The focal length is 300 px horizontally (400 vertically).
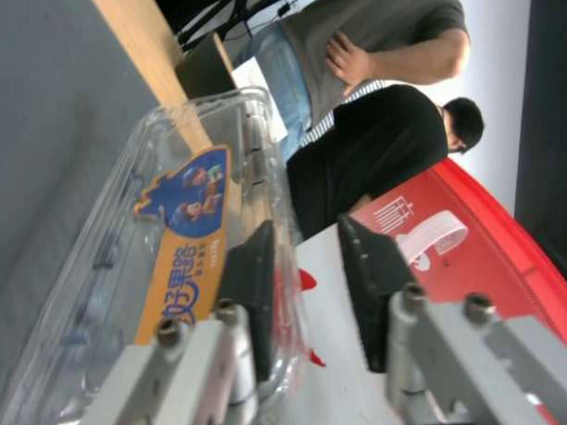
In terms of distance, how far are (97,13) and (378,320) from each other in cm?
37.0

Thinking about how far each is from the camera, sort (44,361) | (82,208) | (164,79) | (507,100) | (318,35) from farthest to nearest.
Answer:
(507,100), (318,35), (164,79), (82,208), (44,361)

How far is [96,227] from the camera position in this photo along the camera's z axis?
201 mm

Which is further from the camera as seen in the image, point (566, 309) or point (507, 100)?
point (507, 100)

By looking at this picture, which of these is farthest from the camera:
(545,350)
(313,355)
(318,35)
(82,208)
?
(318,35)

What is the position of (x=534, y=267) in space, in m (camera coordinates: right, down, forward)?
(0.203, 0.033, 0.244)

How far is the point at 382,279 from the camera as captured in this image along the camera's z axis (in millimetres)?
93

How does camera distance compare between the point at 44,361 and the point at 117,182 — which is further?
the point at 117,182

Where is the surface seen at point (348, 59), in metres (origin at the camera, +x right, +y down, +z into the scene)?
(0.200, -0.354, 0.930)

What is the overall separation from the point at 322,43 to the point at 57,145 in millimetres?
869

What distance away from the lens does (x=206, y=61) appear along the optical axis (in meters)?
0.475

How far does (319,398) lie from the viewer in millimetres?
288

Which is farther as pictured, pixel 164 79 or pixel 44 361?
pixel 164 79

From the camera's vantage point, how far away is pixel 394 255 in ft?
0.334

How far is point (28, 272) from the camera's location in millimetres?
152

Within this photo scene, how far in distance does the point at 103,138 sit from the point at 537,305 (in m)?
0.360

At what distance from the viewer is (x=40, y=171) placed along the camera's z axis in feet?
0.595

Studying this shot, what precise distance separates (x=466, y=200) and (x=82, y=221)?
33.9cm

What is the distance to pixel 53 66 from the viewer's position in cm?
22.4

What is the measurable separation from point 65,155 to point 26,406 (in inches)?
4.94

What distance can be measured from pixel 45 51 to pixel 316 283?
0.957ft

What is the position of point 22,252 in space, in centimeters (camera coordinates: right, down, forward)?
(-13.6, 1.6, 15.3)

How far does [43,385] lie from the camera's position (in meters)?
0.139
